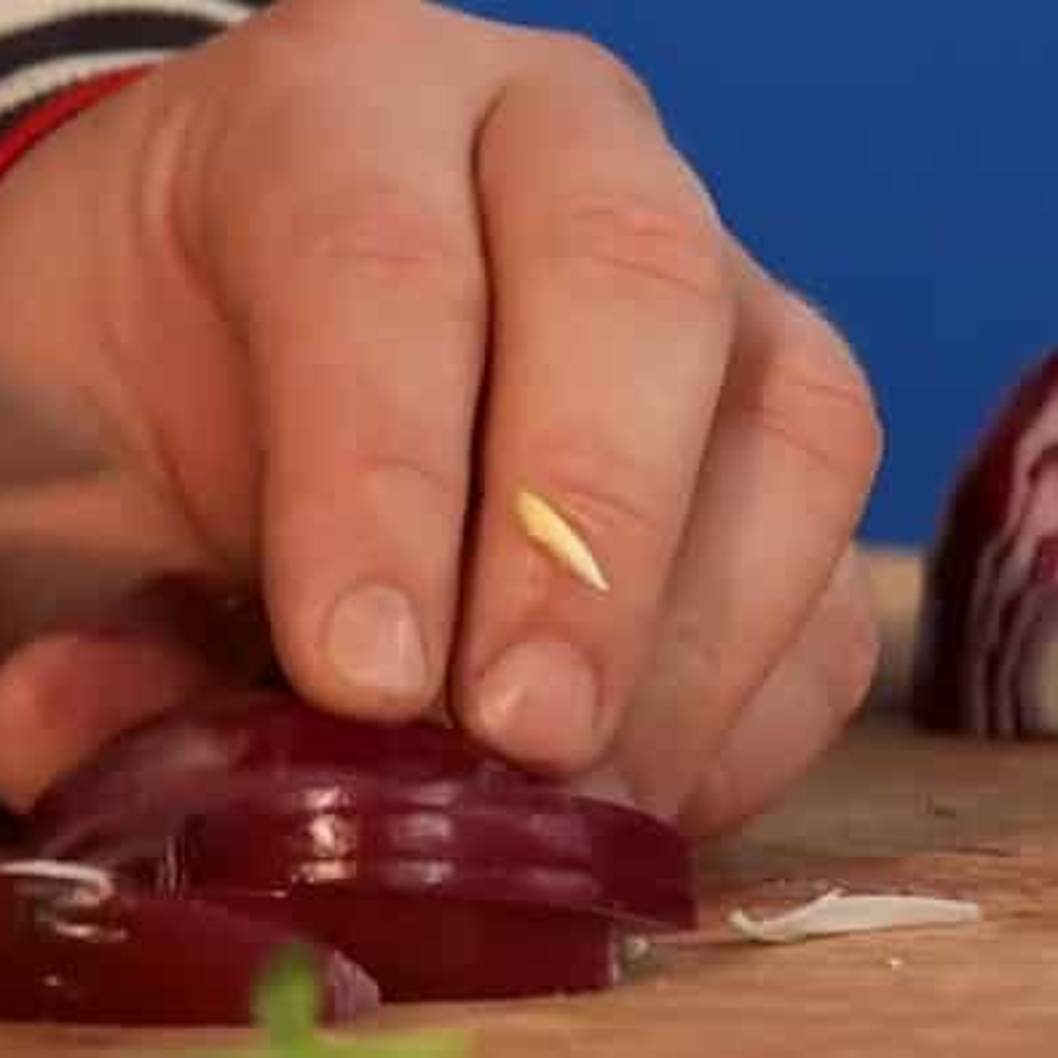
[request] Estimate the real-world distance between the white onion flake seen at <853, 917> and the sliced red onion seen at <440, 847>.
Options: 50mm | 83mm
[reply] 50mm
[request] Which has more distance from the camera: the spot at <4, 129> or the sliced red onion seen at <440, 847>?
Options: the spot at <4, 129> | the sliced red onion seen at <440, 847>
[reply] the spot at <4, 129>
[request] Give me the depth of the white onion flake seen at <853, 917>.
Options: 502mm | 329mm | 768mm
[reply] 502mm
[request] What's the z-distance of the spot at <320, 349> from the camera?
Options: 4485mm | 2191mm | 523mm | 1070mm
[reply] 523mm
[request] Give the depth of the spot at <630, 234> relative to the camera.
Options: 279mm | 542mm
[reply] 542mm
